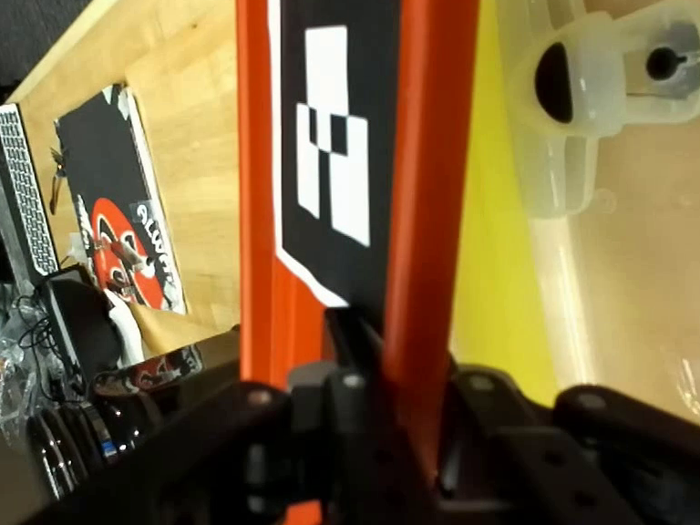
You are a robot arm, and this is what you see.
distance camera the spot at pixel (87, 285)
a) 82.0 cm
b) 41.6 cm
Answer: a) 82.0 cm
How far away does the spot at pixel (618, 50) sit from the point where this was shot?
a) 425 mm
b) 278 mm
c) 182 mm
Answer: c) 182 mm
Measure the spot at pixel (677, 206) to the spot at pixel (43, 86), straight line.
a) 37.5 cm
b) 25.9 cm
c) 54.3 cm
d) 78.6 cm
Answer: d) 78.6 cm
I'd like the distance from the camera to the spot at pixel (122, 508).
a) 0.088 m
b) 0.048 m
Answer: a) 0.088 m
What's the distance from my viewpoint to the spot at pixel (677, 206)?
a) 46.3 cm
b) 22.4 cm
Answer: b) 22.4 cm
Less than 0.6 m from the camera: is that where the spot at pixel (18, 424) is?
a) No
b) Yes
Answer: a) No
